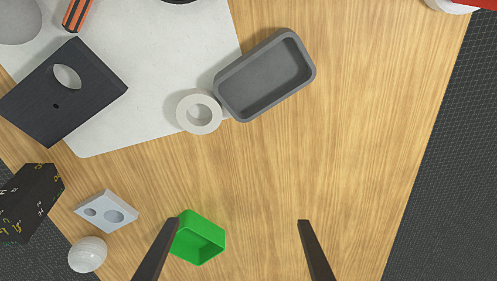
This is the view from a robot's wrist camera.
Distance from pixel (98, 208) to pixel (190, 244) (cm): 17 centimetres
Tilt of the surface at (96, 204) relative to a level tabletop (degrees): 0°
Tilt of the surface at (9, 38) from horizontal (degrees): 50°
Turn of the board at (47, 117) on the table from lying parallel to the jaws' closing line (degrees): 33°
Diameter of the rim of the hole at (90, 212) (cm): 2 centimetres
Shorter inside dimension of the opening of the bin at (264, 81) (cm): 6 centimetres
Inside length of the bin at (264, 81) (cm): 10 centimetres
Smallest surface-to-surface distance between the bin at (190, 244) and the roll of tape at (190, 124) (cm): 17 centimetres
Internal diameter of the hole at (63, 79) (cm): 4 centimetres
